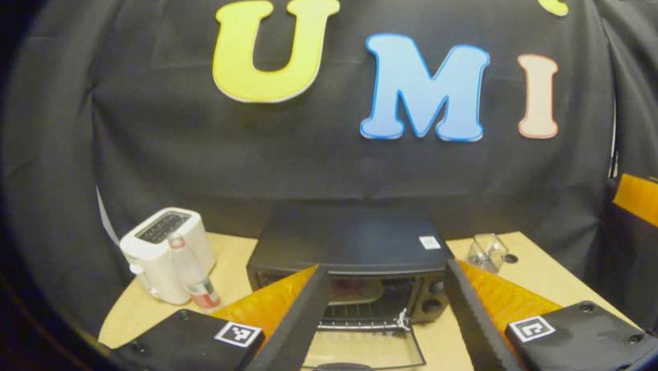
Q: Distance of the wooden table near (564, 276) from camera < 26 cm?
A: No.
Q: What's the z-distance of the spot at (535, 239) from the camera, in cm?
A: Approximately 72.6 cm.
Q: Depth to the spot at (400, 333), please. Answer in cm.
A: Approximately 43.3 cm.
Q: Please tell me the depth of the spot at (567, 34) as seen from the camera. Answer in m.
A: Approximately 0.459 m.
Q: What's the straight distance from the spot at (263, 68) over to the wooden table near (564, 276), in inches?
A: Approximately 42.3 in.
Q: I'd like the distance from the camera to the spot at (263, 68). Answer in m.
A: Approximately 0.608 m.
